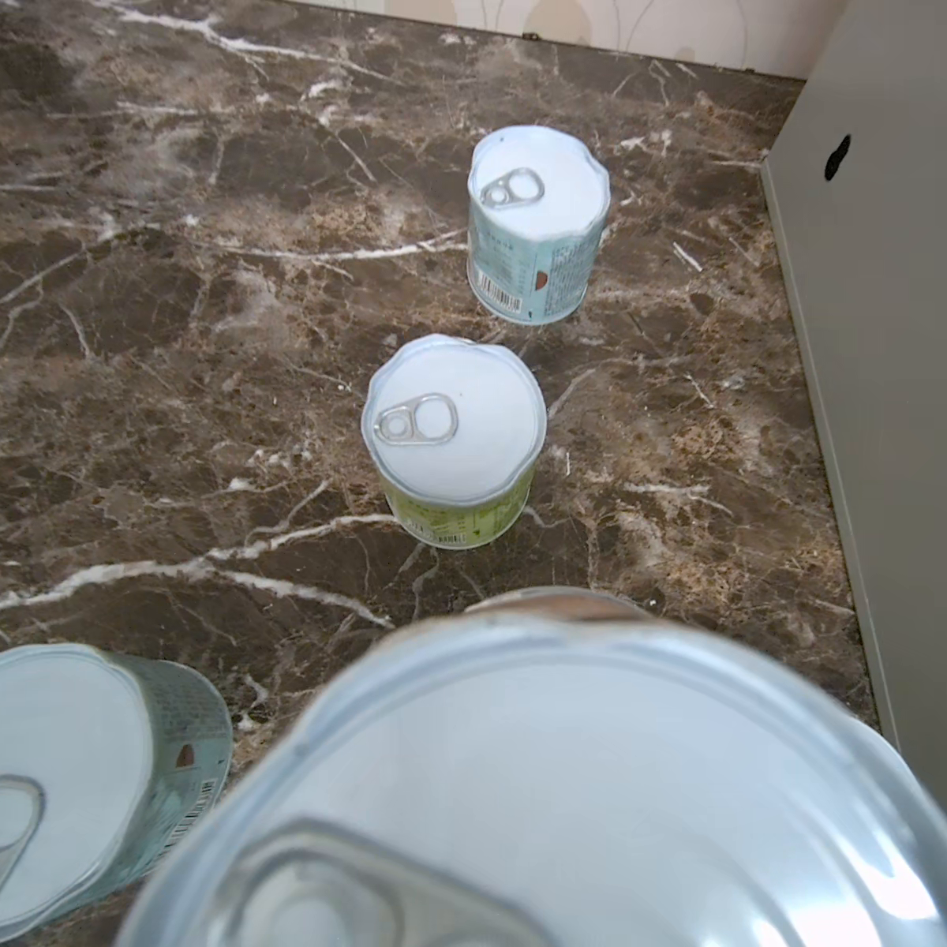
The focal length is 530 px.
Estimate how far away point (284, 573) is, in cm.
24.7
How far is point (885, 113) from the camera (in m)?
0.265
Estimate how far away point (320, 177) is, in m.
0.335
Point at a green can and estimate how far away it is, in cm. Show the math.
Location: (453, 419)
Edge pixels: (362, 426), (536, 459)
Span in pixels = √((536 − 362)² + (459 − 426)²) = 177 px
True span ≈ 7.1 cm
Depth = focal length × true span / span in pixels = 530 × 7.1 / 177 = 21.3 cm
